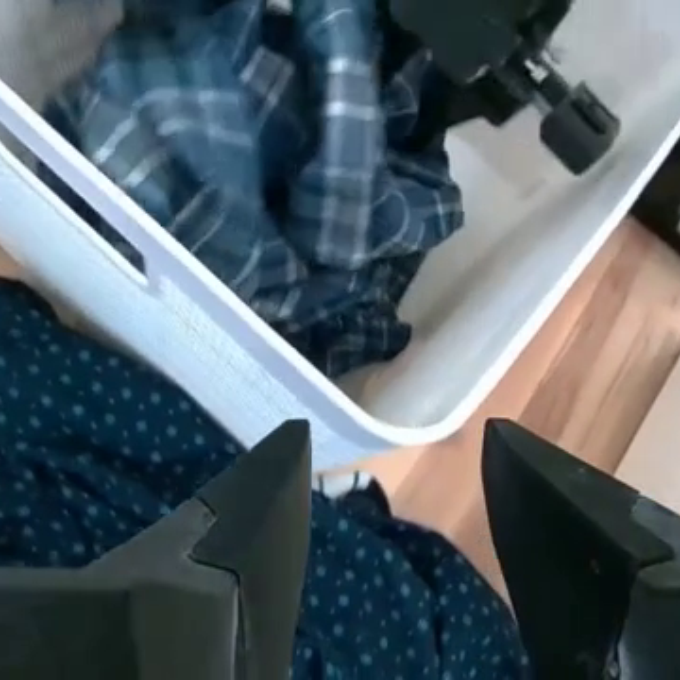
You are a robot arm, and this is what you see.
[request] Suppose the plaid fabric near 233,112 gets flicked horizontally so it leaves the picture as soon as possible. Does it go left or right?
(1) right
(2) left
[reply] 2
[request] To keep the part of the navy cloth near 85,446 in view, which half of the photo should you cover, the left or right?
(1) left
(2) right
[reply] 2
